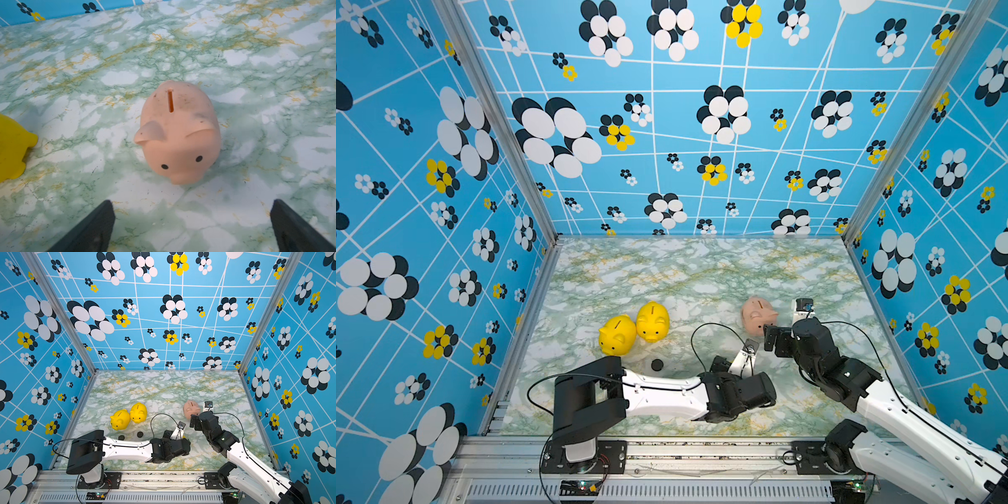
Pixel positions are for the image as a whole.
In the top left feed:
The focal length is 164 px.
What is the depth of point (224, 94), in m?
0.292
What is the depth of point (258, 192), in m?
0.217
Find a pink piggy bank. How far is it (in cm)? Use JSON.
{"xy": [179, 134], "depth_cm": 16.1}
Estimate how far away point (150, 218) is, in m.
0.220
